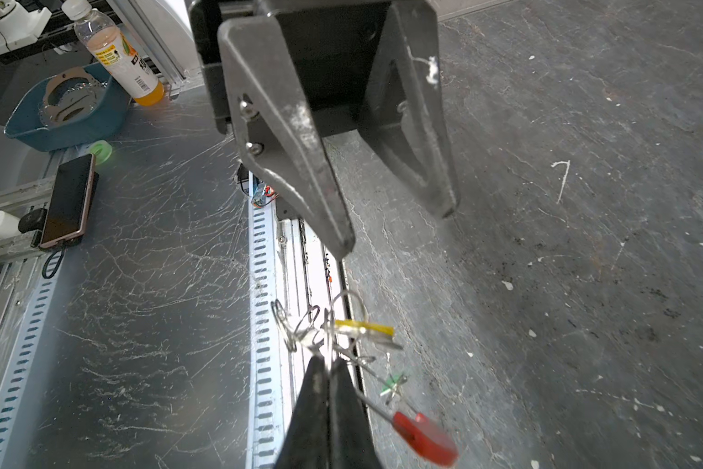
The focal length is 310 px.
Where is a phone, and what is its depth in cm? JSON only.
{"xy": [76, 177], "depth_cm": 56.9}
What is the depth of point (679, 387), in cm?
30.0
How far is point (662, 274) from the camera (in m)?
0.344
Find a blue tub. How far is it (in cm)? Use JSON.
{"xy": [94, 127], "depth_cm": 61.4}
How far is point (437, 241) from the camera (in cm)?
41.2
